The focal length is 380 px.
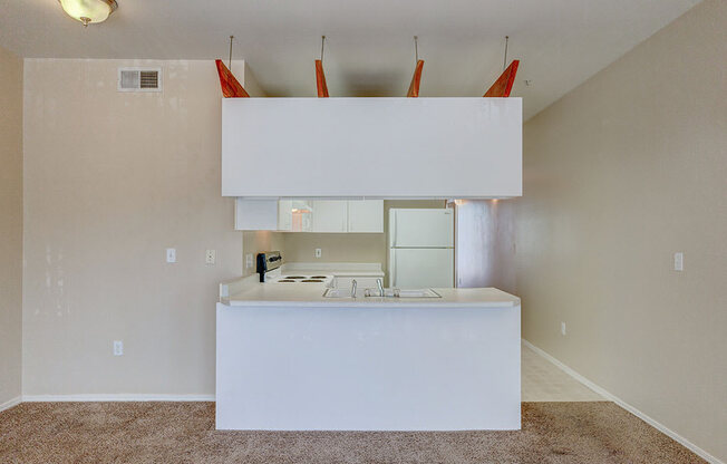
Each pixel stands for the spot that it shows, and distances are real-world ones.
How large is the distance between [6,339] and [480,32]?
4051 millimetres

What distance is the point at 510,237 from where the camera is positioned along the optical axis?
4.91m

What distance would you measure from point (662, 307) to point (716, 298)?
393 millimetres

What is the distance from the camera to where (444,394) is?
252cm

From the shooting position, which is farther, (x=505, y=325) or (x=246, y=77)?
(x=246, y=77)

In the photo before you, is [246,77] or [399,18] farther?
[246,77]

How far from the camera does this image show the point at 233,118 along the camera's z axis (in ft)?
8.87

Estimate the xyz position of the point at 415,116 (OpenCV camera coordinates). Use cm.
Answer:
(37, -83, 269)

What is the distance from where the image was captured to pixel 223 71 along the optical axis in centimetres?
251

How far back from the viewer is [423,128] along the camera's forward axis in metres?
2.69

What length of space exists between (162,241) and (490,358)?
2615 mm

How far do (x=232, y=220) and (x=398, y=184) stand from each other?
135 cm

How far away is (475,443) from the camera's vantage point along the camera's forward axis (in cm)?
235

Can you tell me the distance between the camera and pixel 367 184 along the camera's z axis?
2.72 metres

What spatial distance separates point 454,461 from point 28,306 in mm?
3300

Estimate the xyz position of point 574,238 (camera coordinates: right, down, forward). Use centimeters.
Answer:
(195, 6, 347)

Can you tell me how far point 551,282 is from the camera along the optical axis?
12.7ft

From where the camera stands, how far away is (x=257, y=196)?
2789mm

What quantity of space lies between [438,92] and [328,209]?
1.86 meters

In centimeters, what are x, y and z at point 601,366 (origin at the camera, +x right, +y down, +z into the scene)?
(195, 110, 308)
